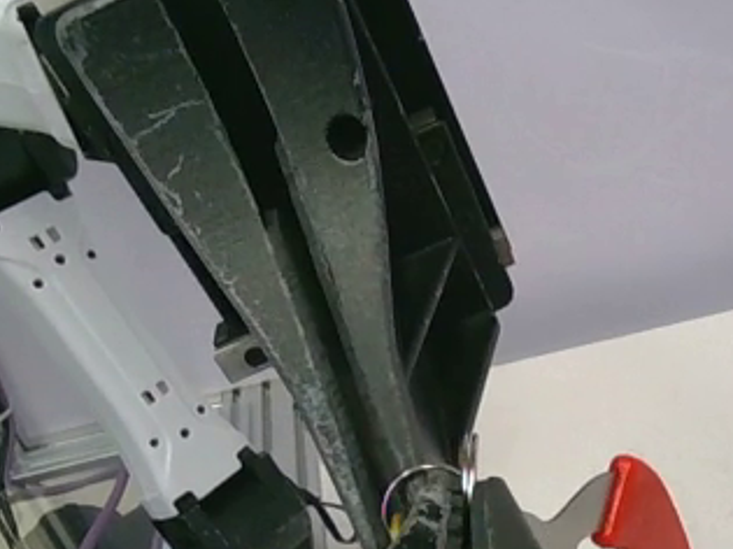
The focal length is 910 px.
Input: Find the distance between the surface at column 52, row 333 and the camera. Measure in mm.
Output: 534 millimetres
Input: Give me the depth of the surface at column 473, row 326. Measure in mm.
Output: 211 millimetres
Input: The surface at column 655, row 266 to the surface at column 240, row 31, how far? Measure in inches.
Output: 30.2 inches
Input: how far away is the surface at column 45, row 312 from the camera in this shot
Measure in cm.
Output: 52.6 centimetres
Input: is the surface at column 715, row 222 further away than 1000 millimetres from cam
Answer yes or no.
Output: no
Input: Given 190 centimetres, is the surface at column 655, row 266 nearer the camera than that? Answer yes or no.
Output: yes
